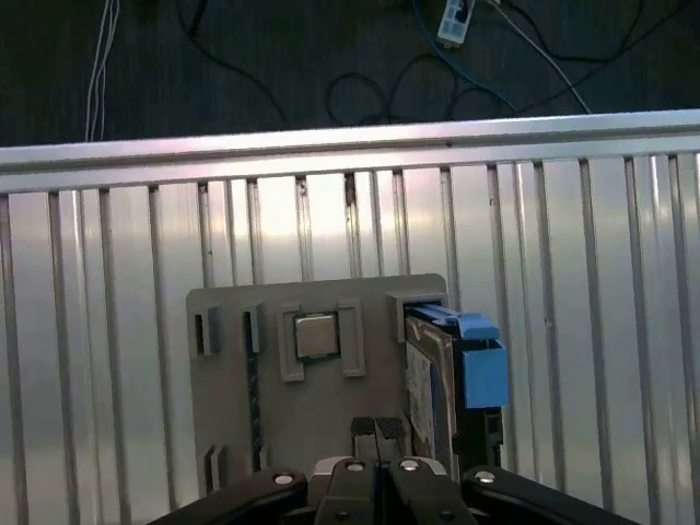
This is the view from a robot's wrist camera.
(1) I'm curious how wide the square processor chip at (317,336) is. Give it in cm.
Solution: approximately 3.1 cm
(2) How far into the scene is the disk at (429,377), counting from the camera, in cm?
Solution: approximately 24.7 cm
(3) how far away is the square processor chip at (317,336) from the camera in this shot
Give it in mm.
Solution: approximately 336 mm
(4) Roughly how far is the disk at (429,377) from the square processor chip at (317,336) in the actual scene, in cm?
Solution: approximately 11.4 cm
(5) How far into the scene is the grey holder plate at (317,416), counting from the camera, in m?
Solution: approximately 0.344 m
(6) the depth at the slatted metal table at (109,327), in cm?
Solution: approximately 34.9 cm
